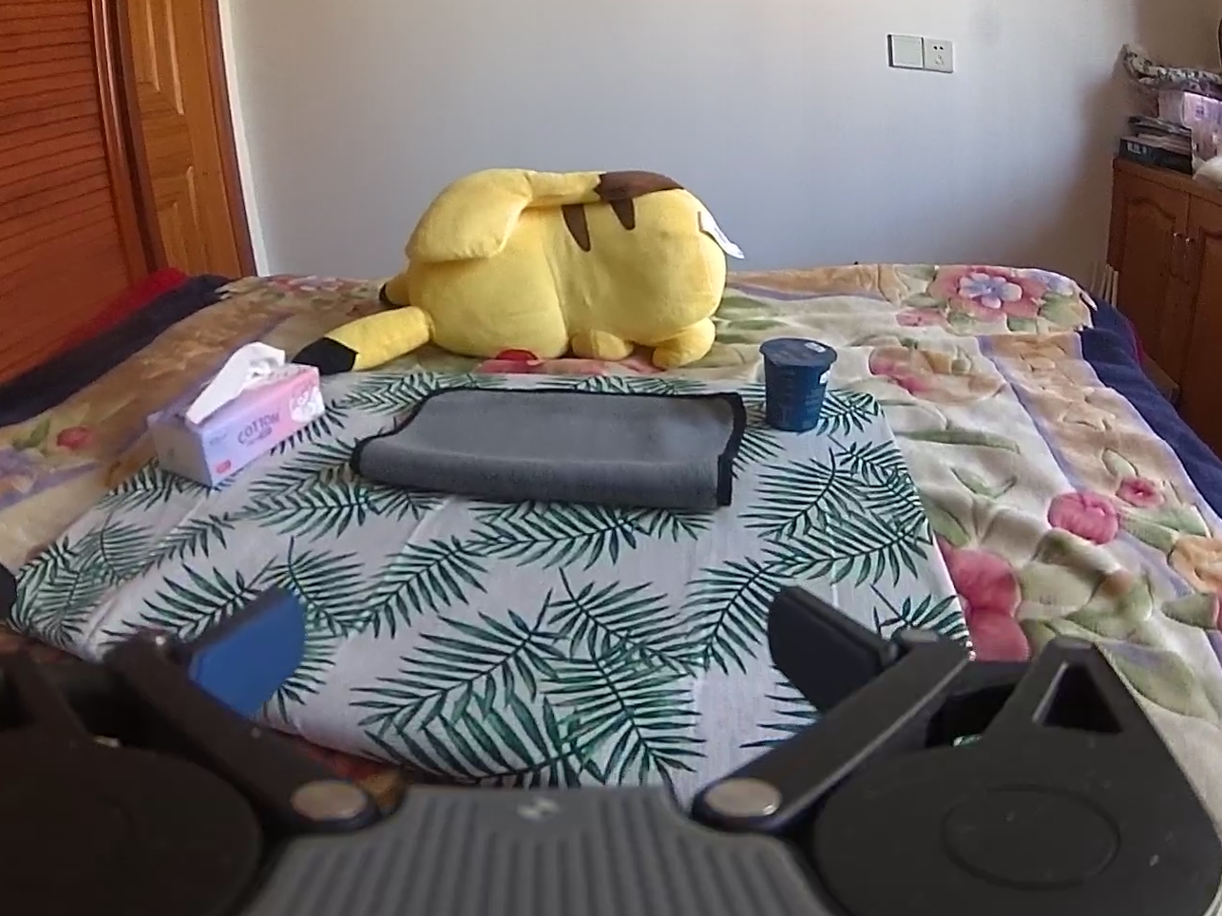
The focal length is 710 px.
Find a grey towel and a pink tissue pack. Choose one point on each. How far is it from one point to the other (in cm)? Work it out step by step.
Grey towel: pixel (643, 450), depth ~ 52.0 cm
Pink tissue pack: pixel (205, 450), depth ~ 51.7 cm
Difference in the image plane ~ 34.4 cm
Depth difference = 52.0 - 51.7 = 0.3 cm
Straight-line distance = sqrt(difference in the image plane**2 + depth difference**2) = sqrt(34.4**2 + 0.3**2) = 34.4 cm
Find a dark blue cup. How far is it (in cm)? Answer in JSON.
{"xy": [797, 365], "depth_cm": 52.9}
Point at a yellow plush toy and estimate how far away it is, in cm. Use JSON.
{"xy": [596, 266], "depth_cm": 74.3}
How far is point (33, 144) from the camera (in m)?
0.717
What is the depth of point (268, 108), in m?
1.753
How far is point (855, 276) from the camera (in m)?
0.912
